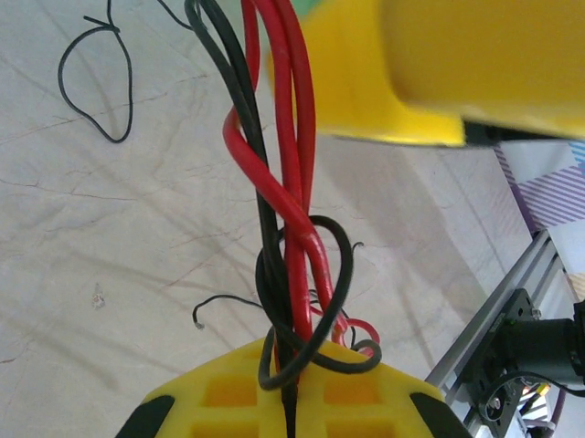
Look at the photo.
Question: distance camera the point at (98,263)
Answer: about 0.172 metres

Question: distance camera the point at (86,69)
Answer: about 0.195 metres

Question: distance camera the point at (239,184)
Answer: about 0.237 metres

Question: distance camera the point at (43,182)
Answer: about 0.167 metres

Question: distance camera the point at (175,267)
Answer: about 0.194 metres

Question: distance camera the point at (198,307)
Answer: about 0.196 metres

